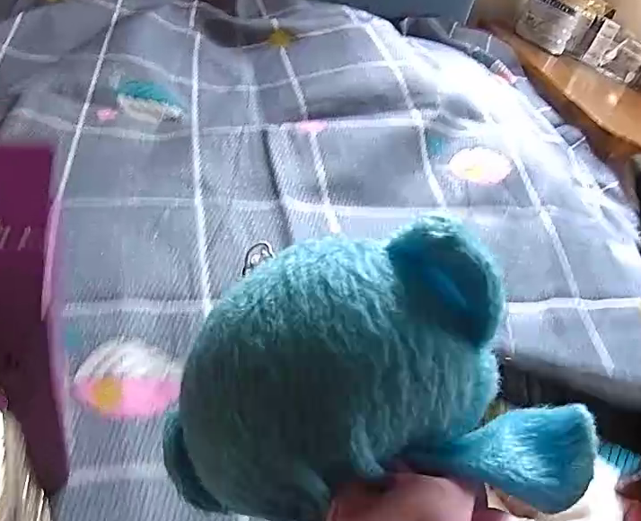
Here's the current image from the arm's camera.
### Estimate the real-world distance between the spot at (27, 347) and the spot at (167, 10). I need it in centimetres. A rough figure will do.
The distance of the spot at (27, 347) from the spot at (167, 10) is about 57 cm.

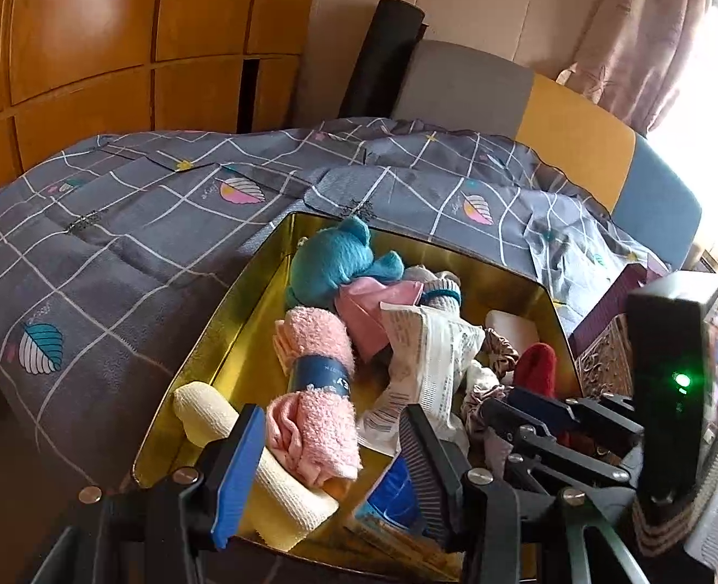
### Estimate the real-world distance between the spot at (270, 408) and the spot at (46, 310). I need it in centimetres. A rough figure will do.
The distance of the spot at (270, 408) from the spot at (46, 310) is about 25 cm.

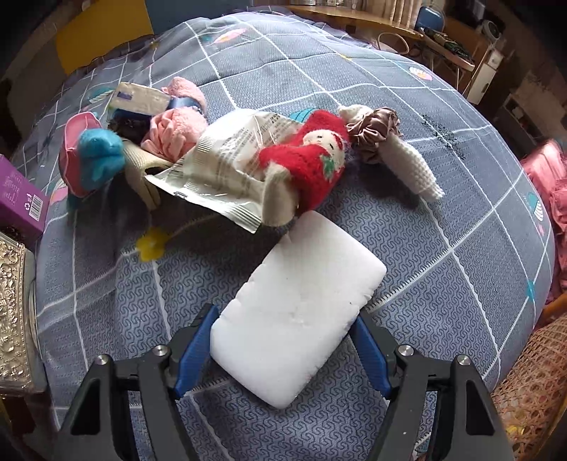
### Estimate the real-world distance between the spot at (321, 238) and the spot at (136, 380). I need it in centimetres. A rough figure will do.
The distance of the spot at (321, 238) from the spot at (136, 380) is about 11 cm.

